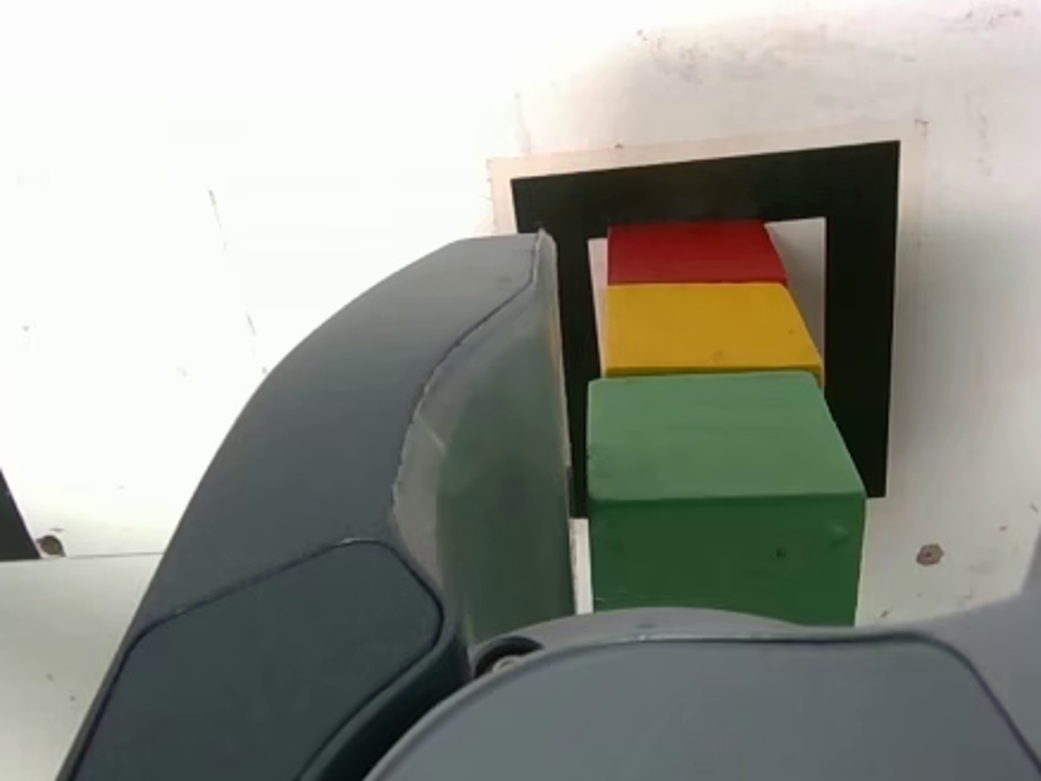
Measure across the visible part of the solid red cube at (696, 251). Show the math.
Actual span: about 3.9 cm
Opposite edges: (608, 253), (774, 251)
Span in pixels = sqrt((774 - 608)^2 + (253 - 251)^2) = 166 px
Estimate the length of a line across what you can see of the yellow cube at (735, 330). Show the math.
Actual span: about 3.9 cm
Opposite edges: (605, 326), (807, 333)
Span in pixels = sqrt((807 - 605)^2 + (333 - 326)^2) = 202 px
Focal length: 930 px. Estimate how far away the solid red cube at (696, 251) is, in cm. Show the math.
Distance = focal length * actual span / span in pixels = 930 * 3.9 / 166 = 21.8 cm
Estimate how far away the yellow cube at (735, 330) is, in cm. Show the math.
Distance = focal length * actual span / span in pixels = 930 * 3.9 / 202 = 18.0 cm
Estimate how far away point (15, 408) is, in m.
0.276
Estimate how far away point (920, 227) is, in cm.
23.7
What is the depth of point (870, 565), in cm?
28.2
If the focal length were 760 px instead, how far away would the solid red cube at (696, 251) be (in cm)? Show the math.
Distance = focal length * actual span / span in pixels = 760 * 3.9 / 166 = 17.9 cm
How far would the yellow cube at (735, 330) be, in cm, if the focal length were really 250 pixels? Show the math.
Distance = focal length * actual span / span in pixels = 250 * 3.9 / 202 = 4.8 cm
